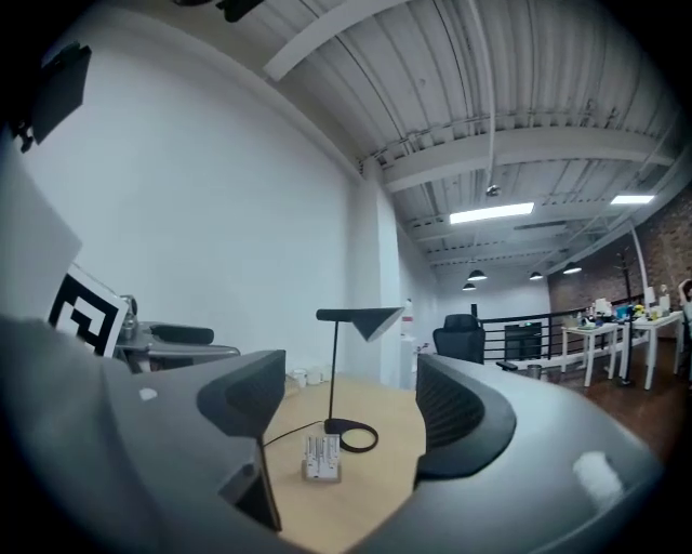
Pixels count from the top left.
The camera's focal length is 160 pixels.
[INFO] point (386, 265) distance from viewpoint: 1.48 m
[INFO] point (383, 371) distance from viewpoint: 1.21 m
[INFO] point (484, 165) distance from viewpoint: 1.19 m
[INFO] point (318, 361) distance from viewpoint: 0.99 m
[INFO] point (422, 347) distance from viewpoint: 2.72 m
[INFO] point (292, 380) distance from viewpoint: 0.71 m
